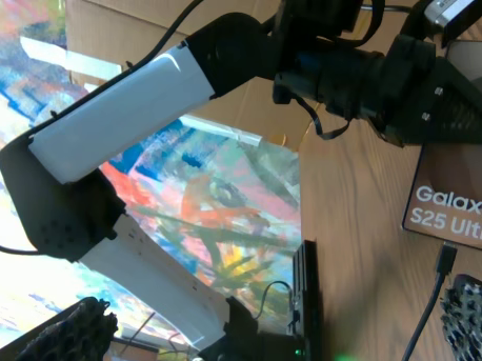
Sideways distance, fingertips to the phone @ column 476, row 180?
Looks like 15.7 centimeters to the right.
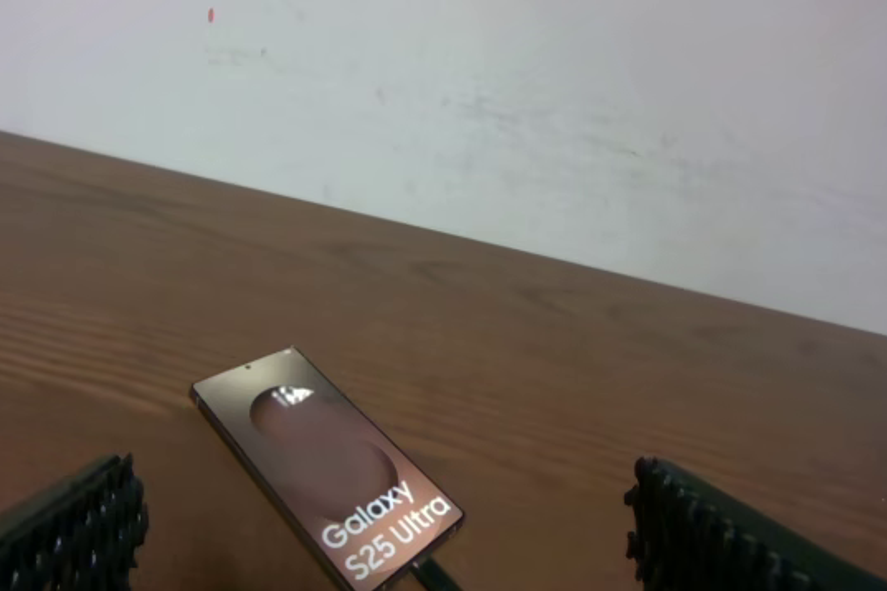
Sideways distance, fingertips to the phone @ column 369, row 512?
Looks like 1.5 centimeters to the left.
